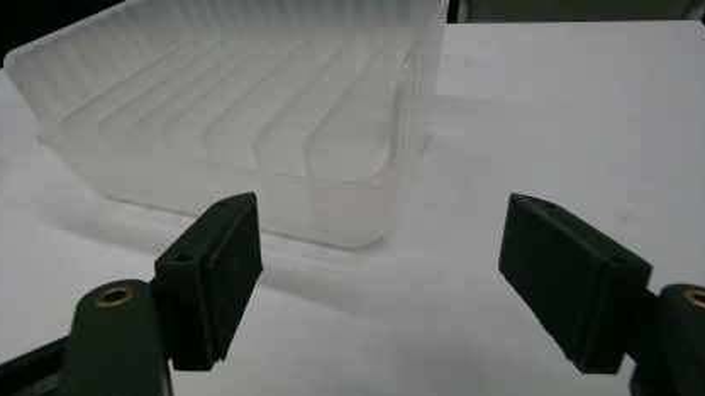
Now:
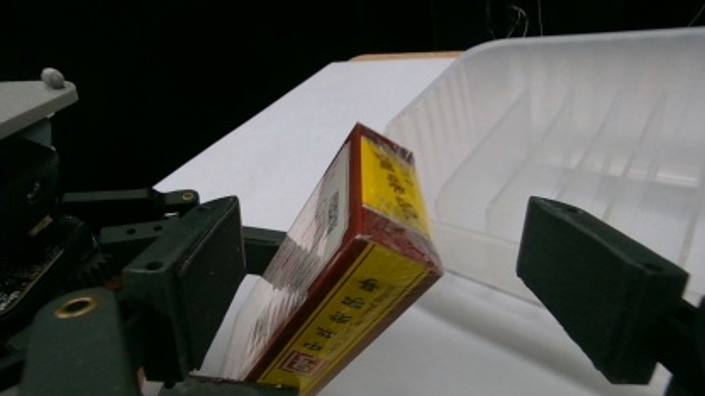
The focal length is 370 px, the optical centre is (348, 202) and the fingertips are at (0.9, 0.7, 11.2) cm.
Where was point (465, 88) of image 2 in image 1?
[132, 27]
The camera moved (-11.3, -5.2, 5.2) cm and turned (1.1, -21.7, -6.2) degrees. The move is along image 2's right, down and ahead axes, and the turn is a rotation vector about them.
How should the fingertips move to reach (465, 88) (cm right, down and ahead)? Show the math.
Match in image 1: (132, 27)
Lens distortion: small
Corrected for the turn = (132, 27) rotated by (-1.1, 21.7, 6.2) degrees = (309, 43)
Shift in x = 309 − 465 = -156 px
Pixels from centre = 309 − 348 = -39 px
Depth = (focal length × move right − pixels from centre × move ahead) ÷ shift = (370 × (-11.3) − (-39) × 5.2) ÷ (-156) = (-4181 − (-202.8)) ÷ (-156) = -3978.2 ÷ (-156) = 25.5 cm
Right of the camera = (x − centre x) × depth ÷ focal length = (465 − 348) × 25.5 ÷ 370 = 8.1 cm
Down from the camera = (y − centre y) × depth ÷ focal length = (88 − 202) × 25.5 ÷ 370 = -7.9 cm
Offset = (right, down, depth) − fingertips = (8.1, -7.9, 25.5) − (0.9, 0.7, 11.2) = (7.2, -8.6, 14.3) cm
Between the fingers? no
